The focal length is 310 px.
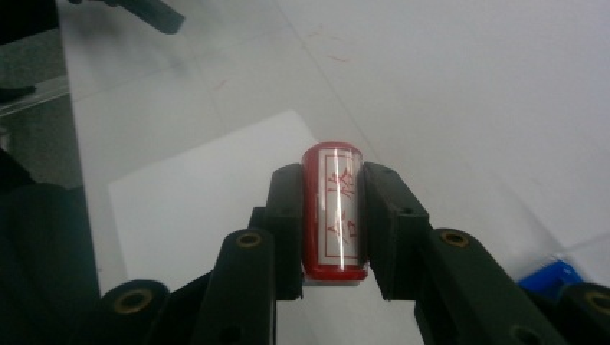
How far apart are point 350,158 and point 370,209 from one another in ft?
0.056

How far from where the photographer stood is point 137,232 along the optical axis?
20.4 cm

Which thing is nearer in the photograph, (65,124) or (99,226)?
(99,226)

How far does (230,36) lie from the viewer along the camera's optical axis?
28.4 centimetres

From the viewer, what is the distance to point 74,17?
300mm

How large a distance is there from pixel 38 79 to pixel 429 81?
1.395 meters

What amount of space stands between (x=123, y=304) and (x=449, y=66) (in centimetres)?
27.9

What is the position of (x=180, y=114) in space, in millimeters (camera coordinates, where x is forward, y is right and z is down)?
(246, -98, -46)

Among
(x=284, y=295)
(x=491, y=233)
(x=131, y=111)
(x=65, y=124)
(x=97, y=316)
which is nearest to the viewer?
(x=97, y=316)

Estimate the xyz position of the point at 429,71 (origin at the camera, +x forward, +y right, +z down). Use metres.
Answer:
(0.258, 0.104, -0.084)

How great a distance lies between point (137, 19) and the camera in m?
0.296

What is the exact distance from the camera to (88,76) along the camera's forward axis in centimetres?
26.6

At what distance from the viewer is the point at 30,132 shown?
102.0 centimetres

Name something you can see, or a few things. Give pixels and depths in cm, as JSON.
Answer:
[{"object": "red stamp", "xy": [334, 212], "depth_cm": 8.9}]

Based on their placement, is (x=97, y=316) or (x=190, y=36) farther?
(x=190, y=36)

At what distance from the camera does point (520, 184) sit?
211 mm

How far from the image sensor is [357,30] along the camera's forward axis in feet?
0.926

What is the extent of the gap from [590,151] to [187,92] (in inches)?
12.03
